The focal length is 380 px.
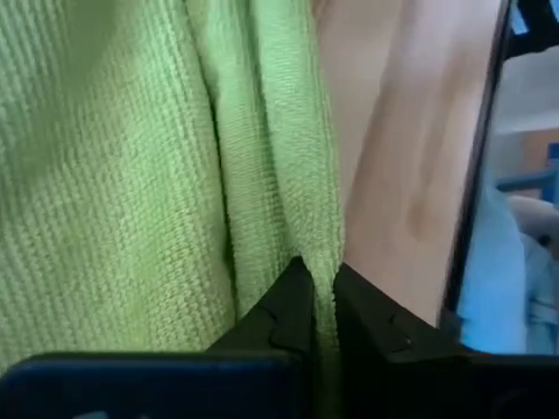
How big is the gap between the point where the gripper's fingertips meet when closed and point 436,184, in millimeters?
102

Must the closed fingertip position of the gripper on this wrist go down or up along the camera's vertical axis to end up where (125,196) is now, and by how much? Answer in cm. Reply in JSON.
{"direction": "up", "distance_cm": 2.4}

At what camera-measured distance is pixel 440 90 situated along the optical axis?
180mm

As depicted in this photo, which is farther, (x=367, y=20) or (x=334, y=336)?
(x=367, y=20)

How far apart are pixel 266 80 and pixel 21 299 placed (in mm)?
77

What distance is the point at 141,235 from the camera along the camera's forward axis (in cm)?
9.6

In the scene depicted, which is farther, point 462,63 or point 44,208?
point 462,63

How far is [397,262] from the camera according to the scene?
6.50 inches

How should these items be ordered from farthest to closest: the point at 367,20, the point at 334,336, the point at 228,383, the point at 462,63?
the point at 462,63
the point at 367,20
the point at 334,336
the point at 228,383

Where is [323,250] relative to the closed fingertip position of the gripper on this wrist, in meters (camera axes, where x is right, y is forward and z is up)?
(-0.003, -0.019, 0.010)

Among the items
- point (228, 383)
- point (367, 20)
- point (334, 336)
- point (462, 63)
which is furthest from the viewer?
point (462, 63)

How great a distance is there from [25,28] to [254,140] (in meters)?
0.05

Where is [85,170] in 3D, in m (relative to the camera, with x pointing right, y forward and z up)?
(-0.047, 0.093, 0.009)

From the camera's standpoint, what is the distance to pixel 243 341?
61 mm

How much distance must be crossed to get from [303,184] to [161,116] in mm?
41

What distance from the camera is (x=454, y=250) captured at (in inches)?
7.76

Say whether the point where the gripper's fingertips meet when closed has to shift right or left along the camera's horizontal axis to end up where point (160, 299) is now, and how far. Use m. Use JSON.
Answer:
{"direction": "left", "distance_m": 0.043}

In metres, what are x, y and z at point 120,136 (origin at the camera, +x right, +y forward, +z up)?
(-0.040, 0.097, 0.018)

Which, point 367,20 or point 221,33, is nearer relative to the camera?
point 221,33

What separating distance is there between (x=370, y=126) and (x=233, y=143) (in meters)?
0.07

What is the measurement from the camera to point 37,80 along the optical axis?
81 millimetres

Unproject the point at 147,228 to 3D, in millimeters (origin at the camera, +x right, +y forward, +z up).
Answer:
(-33, 96, -5)

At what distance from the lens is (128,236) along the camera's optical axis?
9.6 cm

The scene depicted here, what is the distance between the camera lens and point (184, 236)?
96 mm

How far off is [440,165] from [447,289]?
6.5 centimetres

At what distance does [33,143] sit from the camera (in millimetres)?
83

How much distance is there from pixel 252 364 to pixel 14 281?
73 millimetres
